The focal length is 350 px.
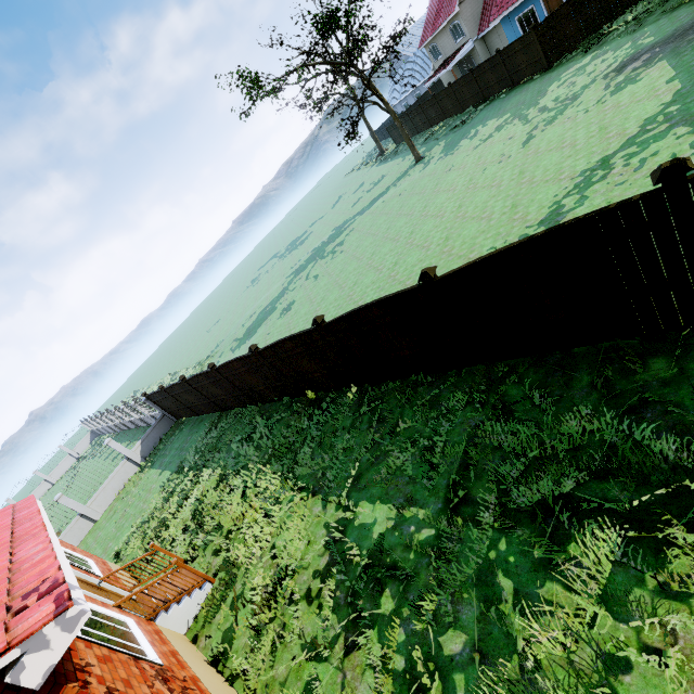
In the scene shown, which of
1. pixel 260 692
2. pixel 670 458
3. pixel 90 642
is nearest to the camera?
pixel 670 458

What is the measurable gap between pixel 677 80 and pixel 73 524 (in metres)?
29.5

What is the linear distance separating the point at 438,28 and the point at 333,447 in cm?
4534

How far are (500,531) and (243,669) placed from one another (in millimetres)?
5142

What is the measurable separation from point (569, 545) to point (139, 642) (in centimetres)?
694

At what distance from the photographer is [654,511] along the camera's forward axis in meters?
3.99

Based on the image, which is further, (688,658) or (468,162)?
(468,162)

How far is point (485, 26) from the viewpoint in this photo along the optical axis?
1283 inches

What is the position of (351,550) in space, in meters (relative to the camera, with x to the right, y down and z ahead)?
(0.09, 3.72, 6.35)

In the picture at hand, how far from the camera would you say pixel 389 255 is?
16453 mm

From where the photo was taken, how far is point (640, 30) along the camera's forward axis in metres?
15.1

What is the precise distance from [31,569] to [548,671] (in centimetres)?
637

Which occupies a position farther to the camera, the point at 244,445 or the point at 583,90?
the point at 583,90

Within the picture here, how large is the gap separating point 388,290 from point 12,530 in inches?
483

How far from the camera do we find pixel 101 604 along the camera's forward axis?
672cm

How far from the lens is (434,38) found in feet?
124

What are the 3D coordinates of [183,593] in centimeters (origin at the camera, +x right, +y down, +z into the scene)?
(-368, 557, 783)

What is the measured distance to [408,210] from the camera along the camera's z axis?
19.7 m

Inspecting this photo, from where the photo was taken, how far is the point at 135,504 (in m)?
15.8

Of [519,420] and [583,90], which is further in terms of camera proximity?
[583,90]

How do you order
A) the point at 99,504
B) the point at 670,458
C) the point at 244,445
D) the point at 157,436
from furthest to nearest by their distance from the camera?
1. the point at 157,436
2. the point at 99,504
3. the point at 244,445
4. the point at 670,458

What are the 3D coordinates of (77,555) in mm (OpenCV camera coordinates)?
(-7760, 6011, 9992)

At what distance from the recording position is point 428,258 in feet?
43.2
